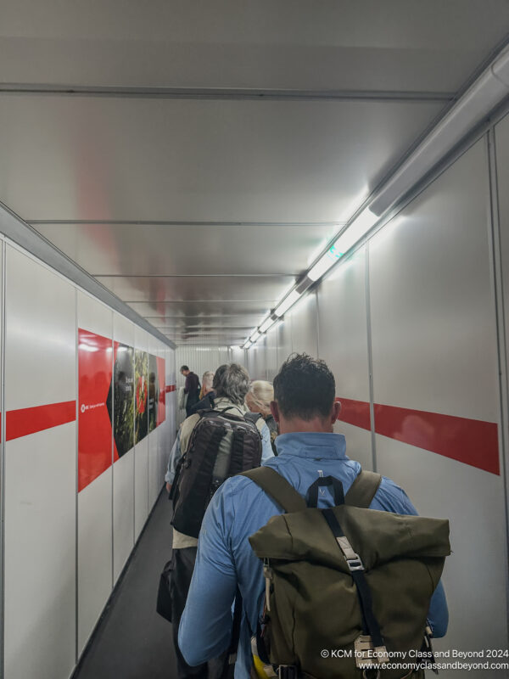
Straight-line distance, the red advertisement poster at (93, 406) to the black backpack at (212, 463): 101 cm.
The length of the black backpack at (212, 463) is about 53 cm.
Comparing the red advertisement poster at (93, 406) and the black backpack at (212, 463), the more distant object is the red advertisement poster.
